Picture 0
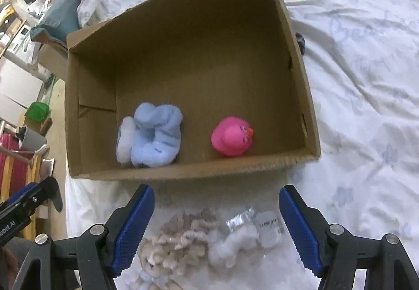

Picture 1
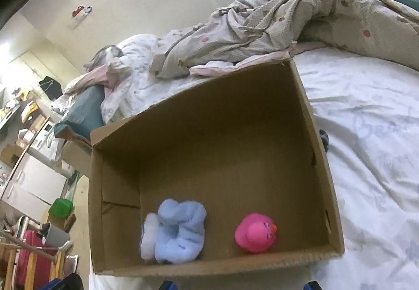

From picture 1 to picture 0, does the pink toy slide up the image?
Yes
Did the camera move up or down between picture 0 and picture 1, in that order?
Up
